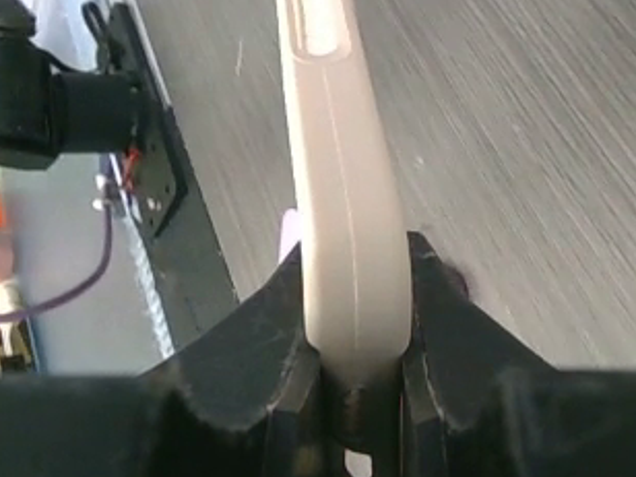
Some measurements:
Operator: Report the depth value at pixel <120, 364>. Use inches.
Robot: It's 28 inches away.
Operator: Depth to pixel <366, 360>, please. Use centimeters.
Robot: Pixel <366, 360> sits about 9 centimeters away.
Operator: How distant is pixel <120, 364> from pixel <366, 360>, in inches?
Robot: 26 inches or so.
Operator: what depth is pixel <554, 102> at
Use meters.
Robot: 0.30 meters from the camera.
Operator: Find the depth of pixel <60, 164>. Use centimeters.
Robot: 84 centimeters.
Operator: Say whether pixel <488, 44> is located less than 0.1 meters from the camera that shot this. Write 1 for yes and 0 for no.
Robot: 0
